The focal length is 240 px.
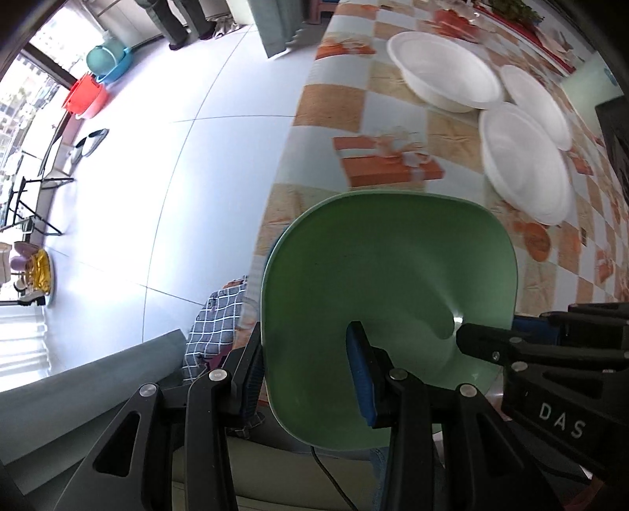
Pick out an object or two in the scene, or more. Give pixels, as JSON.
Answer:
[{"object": "thin black cable", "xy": [333, 480]}, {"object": "checked grey-white cloth", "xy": [216, 318]}]

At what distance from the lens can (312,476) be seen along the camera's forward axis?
520 mm

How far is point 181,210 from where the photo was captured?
28.83 inches

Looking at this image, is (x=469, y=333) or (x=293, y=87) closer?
(x=469, y=333)

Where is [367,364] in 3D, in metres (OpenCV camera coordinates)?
(0.022, 0.037, 0.087)

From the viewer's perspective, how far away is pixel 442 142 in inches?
8.21

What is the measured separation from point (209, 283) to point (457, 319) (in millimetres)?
704

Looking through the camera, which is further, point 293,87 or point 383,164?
point 293,87

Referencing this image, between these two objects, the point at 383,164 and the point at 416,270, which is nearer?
the point at 416,270

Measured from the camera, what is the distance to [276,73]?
2.375 feet

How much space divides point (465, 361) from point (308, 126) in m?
0.253

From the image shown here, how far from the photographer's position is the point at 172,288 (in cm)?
71.7

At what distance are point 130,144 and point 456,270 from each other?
1.268 m

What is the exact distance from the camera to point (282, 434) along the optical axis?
0.620m

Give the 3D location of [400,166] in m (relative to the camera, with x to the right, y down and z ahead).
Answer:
(0.089, -0.100, 0.211)

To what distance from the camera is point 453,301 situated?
137 mm

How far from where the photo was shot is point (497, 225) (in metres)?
0.106

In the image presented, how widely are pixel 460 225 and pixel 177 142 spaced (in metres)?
0.982
